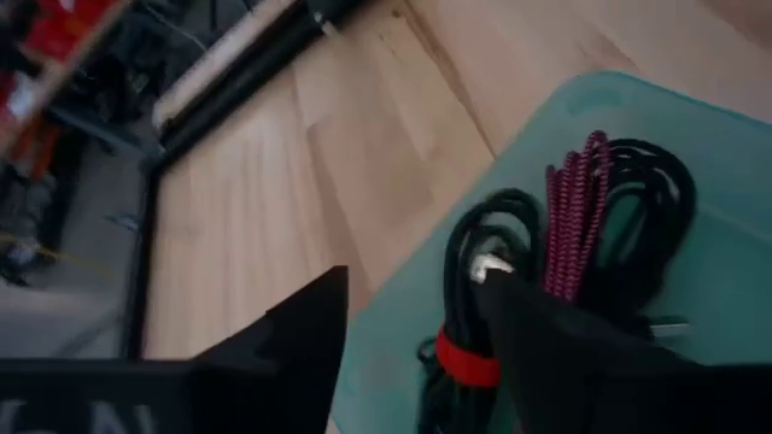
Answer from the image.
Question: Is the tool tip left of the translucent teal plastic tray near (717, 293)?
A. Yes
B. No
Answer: A

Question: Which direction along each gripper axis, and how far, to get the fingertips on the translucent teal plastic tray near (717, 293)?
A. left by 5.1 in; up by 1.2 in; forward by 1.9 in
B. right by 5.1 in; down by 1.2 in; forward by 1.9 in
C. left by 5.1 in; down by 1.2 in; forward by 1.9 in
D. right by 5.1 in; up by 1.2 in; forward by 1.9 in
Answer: B

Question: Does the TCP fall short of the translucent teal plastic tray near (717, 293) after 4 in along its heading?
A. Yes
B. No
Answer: B

